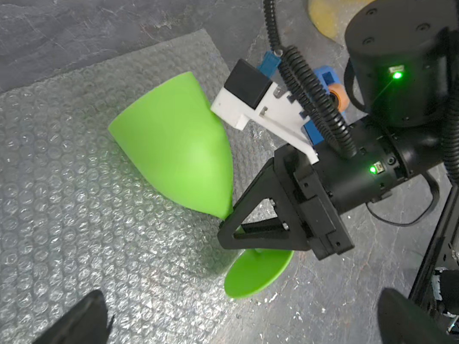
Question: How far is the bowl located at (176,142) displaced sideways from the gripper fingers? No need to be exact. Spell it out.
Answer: left two inches

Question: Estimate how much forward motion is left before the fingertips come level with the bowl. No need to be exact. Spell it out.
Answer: five inches

